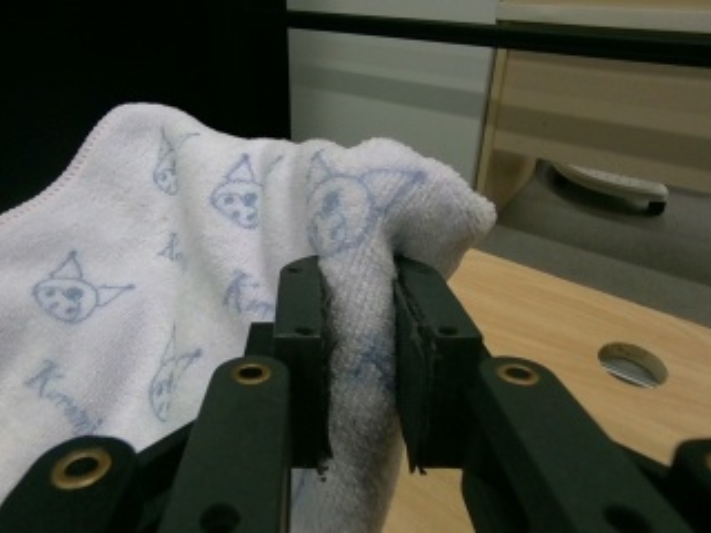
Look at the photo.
The distance from the camera to the towel at (121,312) is 5.8 inches.
The photo places point (94,85) at a depth of 36.7 inches.
Of point (705,212) and point (89,385), the more remote from the camera is point (705,212).
Going straight from the towel at (121,312) to point (94,85) covers 38.8 inches.
